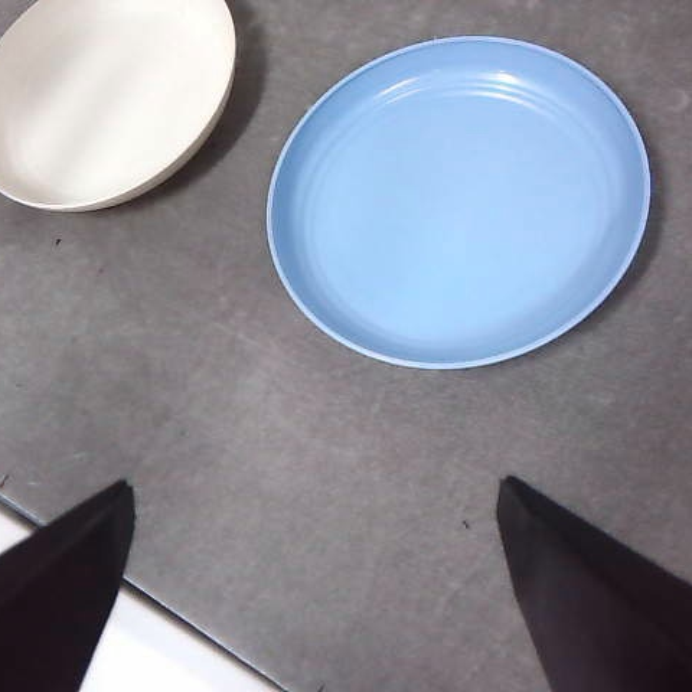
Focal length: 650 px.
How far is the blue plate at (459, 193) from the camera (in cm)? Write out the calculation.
Physical size ≈ 19.9 cm
Edges: (268, 203), (648, 203)
Size in the image = 648 - 268 = 380 px
Distance = focal length · physical size / size in the image = 650 · 19.9 / 380 = 34.0 cm
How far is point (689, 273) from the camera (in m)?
0.328
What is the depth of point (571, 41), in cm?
38.8
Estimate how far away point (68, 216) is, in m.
0.442
